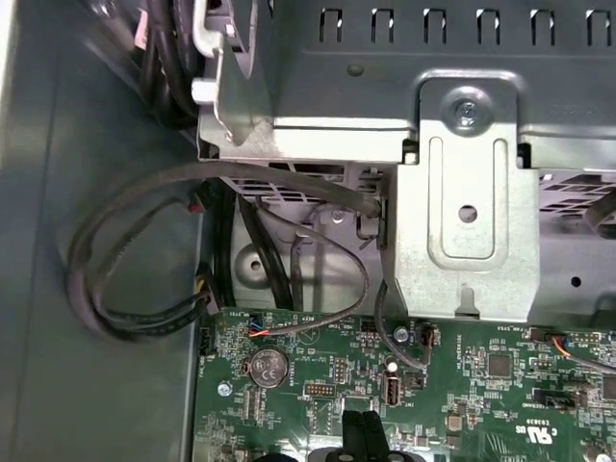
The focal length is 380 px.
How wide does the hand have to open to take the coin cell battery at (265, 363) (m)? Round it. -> 0.02
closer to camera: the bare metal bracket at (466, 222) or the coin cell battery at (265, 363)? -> bare metal bracket
